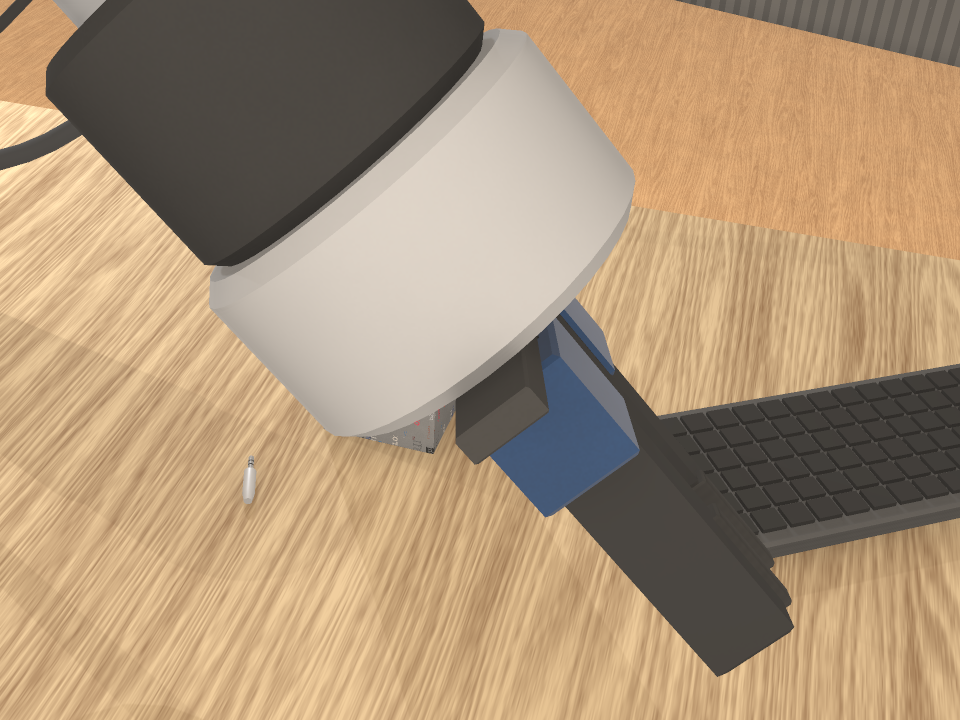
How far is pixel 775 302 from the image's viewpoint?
0.961 metres

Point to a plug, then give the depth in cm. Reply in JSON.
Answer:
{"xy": [249, 481], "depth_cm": 75.0}

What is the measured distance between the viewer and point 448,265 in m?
0.206

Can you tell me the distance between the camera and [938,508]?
0.755 metres

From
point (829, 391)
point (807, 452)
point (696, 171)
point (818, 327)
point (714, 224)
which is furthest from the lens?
point (696, 171)

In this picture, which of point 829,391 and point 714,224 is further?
point 714,224

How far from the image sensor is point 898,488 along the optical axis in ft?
2.501

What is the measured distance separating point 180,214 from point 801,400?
67.2cm

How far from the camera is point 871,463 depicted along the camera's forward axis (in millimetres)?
784

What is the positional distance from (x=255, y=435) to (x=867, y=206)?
2.320 meters

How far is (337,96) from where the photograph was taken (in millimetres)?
201

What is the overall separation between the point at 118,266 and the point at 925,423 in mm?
600

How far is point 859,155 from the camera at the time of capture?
10.016 feet

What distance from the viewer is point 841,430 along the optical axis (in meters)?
0.806

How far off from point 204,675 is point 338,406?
45.7cm

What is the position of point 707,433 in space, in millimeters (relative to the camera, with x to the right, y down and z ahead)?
(146, 47, 797)

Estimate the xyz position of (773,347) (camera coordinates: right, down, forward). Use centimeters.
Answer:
(21.6, -0.9, 91.1)

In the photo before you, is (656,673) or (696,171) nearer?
(656,673)
